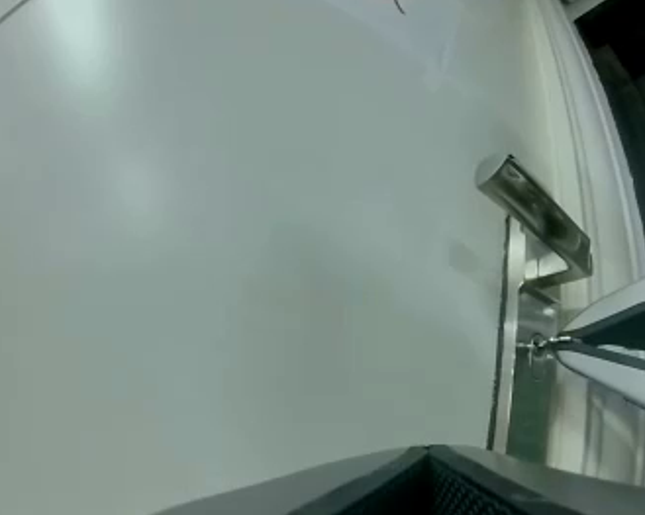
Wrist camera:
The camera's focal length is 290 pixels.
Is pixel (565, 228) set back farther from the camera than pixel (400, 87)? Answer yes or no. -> No.
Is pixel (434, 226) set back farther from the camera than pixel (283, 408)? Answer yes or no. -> Yes.
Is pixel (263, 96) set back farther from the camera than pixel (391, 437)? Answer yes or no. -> Yes.
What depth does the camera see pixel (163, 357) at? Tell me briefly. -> It's roughly 12.6 centimeters from the lens.
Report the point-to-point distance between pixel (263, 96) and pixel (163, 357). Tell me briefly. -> About 15.4 centimeters apart.
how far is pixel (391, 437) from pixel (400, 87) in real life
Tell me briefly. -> Estimated: 26.2 centimeters.
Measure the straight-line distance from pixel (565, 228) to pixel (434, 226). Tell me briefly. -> Around 9.1 centimeters.
